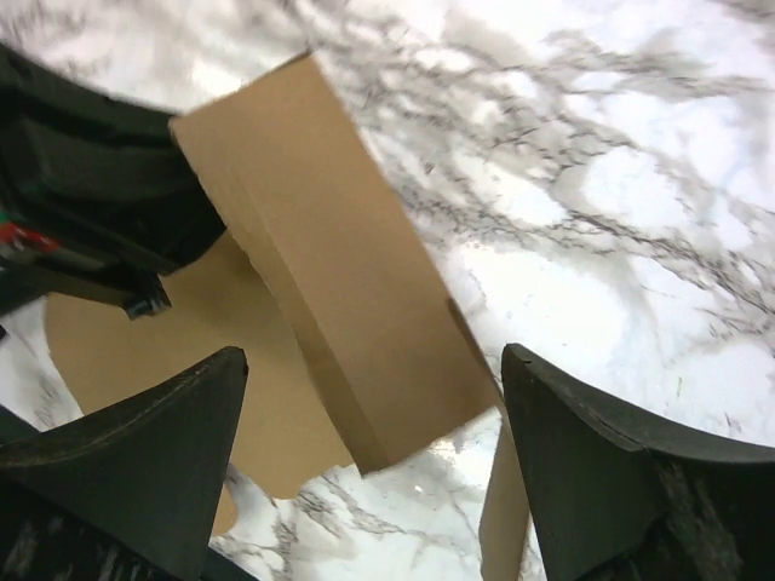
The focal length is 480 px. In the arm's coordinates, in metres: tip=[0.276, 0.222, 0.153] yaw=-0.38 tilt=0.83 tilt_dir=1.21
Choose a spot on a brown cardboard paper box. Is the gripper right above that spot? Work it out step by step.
Brown cardboard paper box: pixel (369, 369)
Where the gripper would land: (372, 351)
Error right in the picture ≈ -0.001 m
Error up in the picture ≈ -0.006 m
Picture right, in the arm's axes = (cos(yaw), sin(yaw)) = (cos(-0.38), sin(-0.38)) = (0.929, -0.371)
Picture up, in the arm's axes = (-sin(yaw), cos(yaw)) = (0.371, 0.929)
Move = error right × picture right + error up × picture up = -0.001 × (0.929, -0.371) + (-0.006) × (0.371, 0.929) = (-0.003, -0.005) m
New position = tip + move = (0.276, 0.222) + (-0.003, -0.005) = (0.273, 0.217) m
Length of the move = √((-0.003)² + (-0.005)²) = 0.006 m
Lined up (within 0.02 m)? 0.006 < 0.02, so yes
